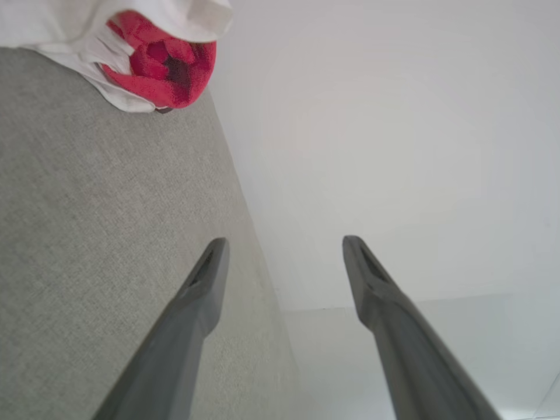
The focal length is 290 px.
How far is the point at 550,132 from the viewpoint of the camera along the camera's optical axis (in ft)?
1.706

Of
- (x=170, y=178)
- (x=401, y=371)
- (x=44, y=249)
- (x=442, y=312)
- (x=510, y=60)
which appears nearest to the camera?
(x=401, y=371)

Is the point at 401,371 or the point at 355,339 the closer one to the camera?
the point at 401,371

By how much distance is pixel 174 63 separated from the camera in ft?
0.696

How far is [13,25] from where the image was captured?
4.87 inches

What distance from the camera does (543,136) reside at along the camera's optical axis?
52.5cm

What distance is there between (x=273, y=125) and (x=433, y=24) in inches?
12.76

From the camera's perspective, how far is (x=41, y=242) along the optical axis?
13.8 centimetres

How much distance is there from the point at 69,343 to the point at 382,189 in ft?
1.979

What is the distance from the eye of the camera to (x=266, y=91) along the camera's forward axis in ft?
1.751

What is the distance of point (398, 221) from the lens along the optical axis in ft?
2.223

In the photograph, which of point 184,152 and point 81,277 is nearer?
point 81,277

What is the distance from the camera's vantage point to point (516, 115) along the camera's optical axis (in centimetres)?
51.2

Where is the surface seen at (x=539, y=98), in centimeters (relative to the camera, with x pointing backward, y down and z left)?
(-48.9, -20.2, -47.2)

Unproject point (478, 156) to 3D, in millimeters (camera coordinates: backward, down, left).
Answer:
(-566, -109, -404)

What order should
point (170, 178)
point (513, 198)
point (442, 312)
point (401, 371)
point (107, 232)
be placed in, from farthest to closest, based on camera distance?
point (442, 312) > point (513, 198) > point (170, 178) > point (107, 232) > point (401, 371)

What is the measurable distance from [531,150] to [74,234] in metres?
0.738

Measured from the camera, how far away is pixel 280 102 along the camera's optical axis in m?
0.545

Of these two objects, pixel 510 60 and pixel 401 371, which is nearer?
pixel 401 371

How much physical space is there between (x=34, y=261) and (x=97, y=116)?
9.4 centimetres

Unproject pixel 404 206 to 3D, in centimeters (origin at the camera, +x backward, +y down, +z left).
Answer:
(-65.4, -0.9, -28.5)

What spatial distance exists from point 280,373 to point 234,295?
24.5 cm

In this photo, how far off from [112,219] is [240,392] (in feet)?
0.799
